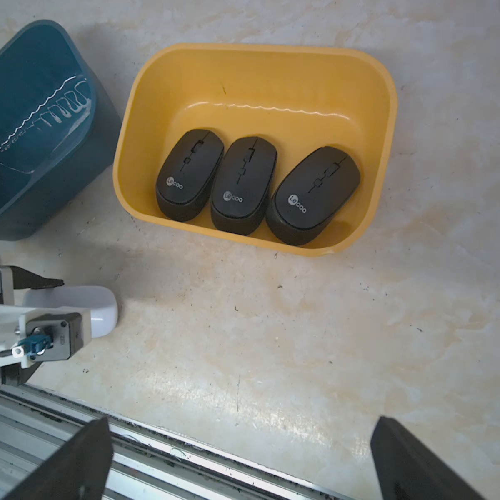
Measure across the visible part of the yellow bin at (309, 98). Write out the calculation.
Physical span ≈ 24.3 cm
Edge pixels: (127, 108), (386, 166)
Span in the image = √((386 - 127)² + (166 - 108)²) = 265 px
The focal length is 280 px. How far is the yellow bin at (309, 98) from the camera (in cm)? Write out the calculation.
Depth = focal length × physical span / span in the image = 280 × 24.3 / 265 = 25.7 cm
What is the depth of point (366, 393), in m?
0.26
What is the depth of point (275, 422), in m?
0.28
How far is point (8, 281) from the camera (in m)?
0.24
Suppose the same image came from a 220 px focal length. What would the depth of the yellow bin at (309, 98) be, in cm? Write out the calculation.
Depth = focal length × physical span / span in the image = 220 × 24.3 / 265 = 20.2 cm
